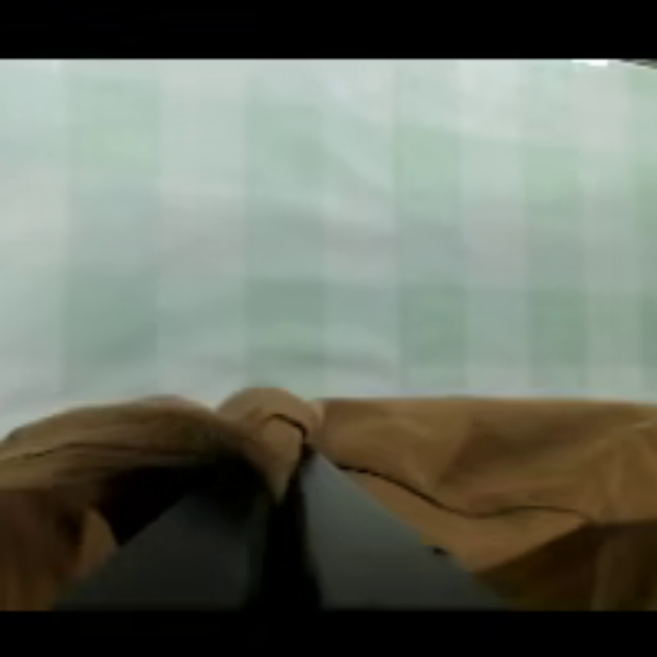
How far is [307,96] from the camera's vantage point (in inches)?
14.70

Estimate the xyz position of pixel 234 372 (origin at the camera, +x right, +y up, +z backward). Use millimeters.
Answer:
(-41, -19, -340)

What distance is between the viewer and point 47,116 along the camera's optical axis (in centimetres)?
32.1

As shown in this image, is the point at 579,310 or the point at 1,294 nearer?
the point at 1,294

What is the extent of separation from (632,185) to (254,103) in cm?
22.6

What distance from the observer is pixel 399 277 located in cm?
38.2

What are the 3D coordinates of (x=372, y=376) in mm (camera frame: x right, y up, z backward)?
(21, -22, -368)

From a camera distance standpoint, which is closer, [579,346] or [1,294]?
[1,294]

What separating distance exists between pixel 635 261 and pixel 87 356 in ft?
0.996

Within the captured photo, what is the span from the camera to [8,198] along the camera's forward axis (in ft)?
1.016

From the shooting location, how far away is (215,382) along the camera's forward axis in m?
0.336

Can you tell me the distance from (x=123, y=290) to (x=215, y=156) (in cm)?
7.5

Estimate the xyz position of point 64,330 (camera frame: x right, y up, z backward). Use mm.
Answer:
(-106, -1, -312)

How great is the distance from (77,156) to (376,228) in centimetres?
14.1

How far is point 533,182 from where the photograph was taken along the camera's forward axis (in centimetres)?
42.6

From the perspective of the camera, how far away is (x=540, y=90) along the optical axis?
43.5 cm

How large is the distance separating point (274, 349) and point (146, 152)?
101 millimetres

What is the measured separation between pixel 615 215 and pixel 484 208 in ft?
0.288

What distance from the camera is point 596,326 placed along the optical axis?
430 mm

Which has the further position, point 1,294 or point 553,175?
point 553,175

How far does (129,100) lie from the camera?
336 mm
